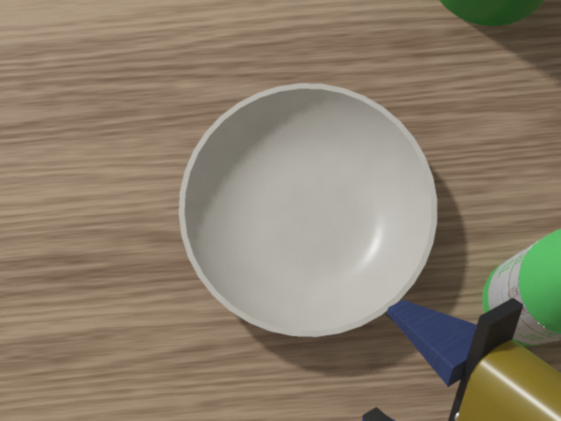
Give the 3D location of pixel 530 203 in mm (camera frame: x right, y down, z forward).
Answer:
(142, -4, 528)

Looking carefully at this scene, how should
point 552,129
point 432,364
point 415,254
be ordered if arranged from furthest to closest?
point 552,129, point 415,254, point 432,364

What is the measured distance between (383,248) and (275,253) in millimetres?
60

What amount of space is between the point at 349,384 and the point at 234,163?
0.451 feet

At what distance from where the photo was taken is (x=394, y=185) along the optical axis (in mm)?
519

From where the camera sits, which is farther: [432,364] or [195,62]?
[195,62]

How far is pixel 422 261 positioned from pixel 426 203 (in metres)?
0.033

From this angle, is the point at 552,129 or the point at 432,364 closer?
the point at 432,364

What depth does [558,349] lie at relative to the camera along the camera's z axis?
51.2 centimetres

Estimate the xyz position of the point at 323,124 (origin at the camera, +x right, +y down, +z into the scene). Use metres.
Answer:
(0.024, -0.048, 0.526)

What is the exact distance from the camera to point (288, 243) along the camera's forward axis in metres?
0.521

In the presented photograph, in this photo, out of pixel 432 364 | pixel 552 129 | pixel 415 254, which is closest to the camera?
pixel 432 364

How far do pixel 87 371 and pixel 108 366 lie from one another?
0.039 feet

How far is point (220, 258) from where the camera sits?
509mm

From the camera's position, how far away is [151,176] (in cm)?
53.3

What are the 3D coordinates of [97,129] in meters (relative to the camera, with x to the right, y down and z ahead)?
(-0.105, -0.047, 0.538)

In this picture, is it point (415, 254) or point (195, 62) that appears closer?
point (415, 254)

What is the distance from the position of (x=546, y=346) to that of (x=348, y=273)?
0.116 m

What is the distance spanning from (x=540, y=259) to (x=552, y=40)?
0.182 metres

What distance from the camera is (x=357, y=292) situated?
1.664ft

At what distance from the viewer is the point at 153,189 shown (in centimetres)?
53.1

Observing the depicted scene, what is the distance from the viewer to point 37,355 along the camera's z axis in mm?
513

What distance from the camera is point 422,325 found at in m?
0.392
